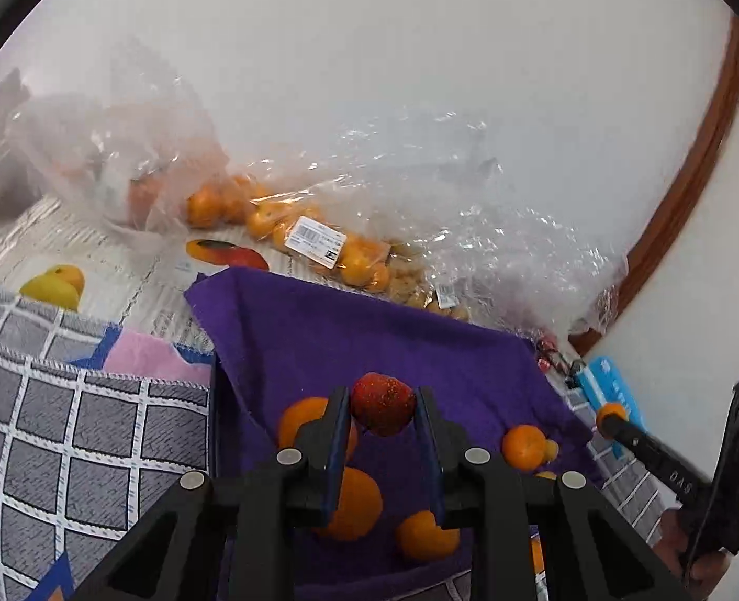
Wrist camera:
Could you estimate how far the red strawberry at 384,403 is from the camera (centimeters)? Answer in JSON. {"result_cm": 10.8}
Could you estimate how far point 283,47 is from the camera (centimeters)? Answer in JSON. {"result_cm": 26.9}
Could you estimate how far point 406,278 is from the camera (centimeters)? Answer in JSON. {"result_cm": 35.2}
